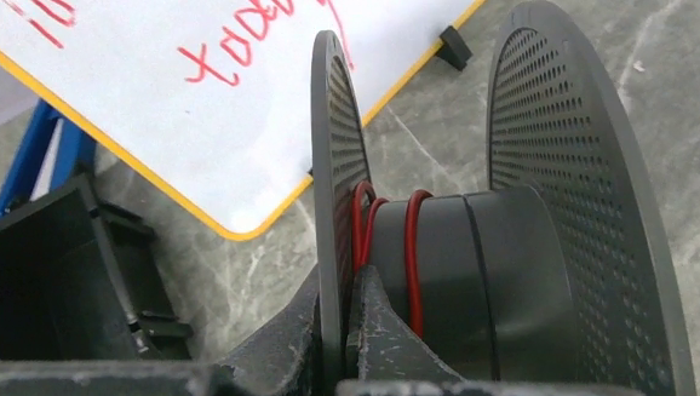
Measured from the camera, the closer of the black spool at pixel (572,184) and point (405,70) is the black spool at pixel (572,184).
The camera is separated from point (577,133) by 0.145 meters.
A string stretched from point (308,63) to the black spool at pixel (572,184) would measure 0.262 meters.
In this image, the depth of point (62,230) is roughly 0.421 meters.
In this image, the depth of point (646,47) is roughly 0.414 meters.
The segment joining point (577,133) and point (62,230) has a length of 0.404 meters.
